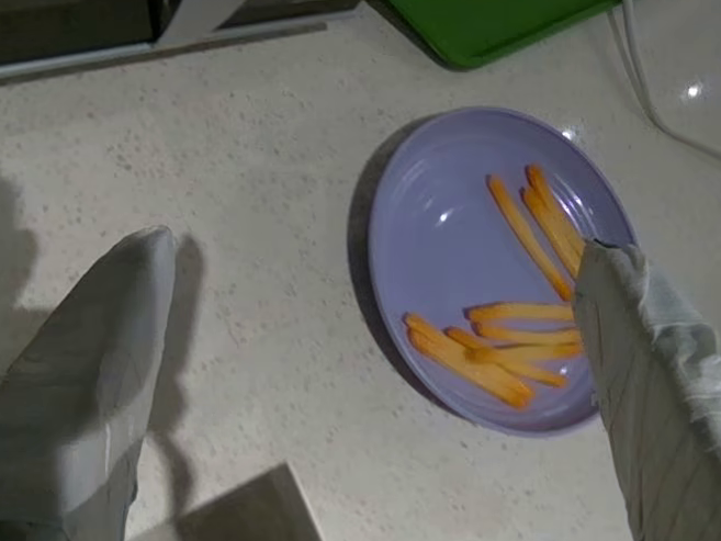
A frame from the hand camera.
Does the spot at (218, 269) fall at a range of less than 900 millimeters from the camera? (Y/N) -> Y.
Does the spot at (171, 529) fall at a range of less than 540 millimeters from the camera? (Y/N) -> Y.
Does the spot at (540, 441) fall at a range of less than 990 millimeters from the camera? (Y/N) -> Y.
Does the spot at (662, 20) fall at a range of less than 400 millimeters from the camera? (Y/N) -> N.
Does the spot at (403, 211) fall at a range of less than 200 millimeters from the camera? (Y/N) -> N.
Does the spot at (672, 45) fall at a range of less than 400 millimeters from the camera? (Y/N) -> N.
